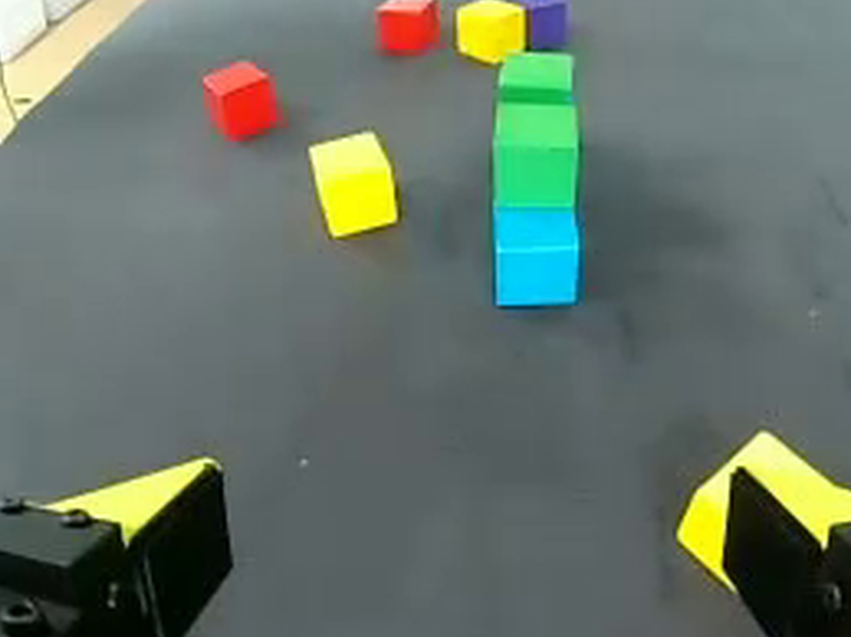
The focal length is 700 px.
[request] The green cube located at column 533, row 136 stays where it is. Does the yellow cube located at column 353, row 172 need to be moved left or right to reach it?
[reply] Right.
[request] Is the green cube located at column 533, row 136 narrow enough for the fingers, given they open to 40 mm?
[reply] Yes.
[request] Compared with the blue cube located at column 533, row 238, which side is the red cube located at column 241, row 90 on in the image, left or right?
[reply] Left.
[request] Which way in the image, up or down, should the robot move the blue cube located at column 533, row 238 to put it at the green cube located at column 533, row 136?
[reply] Up.
[request] Does the blue cube located at column 533, row 238 span less than 14 mm in width?
[reply] No.
